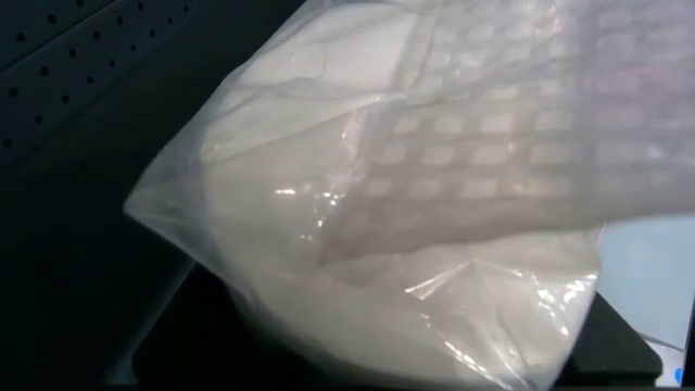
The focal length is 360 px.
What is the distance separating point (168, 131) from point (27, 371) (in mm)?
179

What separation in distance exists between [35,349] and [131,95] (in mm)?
203

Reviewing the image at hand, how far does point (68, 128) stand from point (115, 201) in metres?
0.086

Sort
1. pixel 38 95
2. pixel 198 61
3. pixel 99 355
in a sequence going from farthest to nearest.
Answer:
pixel 198 61 → pixel 38 95 → pixel 99 355

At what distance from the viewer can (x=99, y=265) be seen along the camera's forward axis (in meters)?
0.225

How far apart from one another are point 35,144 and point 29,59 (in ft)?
0.200

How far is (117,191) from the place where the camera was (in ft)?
0.827

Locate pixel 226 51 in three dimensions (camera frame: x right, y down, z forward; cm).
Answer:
(-11.7, -14.4, 34.5)

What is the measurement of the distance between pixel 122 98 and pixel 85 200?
10.3 cm

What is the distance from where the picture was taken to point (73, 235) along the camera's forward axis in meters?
0.232

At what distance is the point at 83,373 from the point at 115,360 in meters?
0.016

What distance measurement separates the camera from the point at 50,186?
0.820ft

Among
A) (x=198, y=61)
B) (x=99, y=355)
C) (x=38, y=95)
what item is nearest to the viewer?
(x=99, y=355)

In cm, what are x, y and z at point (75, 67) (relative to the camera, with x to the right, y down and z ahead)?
(-21.2, -10.3, 27.8)

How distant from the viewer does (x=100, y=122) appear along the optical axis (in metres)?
0.285

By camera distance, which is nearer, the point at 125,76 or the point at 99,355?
the point at 99,355

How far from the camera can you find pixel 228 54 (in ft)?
1.128

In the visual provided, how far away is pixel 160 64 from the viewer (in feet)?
1.073

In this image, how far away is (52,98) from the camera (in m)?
0.269

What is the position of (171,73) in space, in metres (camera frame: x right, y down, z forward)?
(-0.160, -0.115, 0.323)

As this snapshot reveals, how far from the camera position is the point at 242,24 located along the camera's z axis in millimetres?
370

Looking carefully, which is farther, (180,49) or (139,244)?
(180,49)
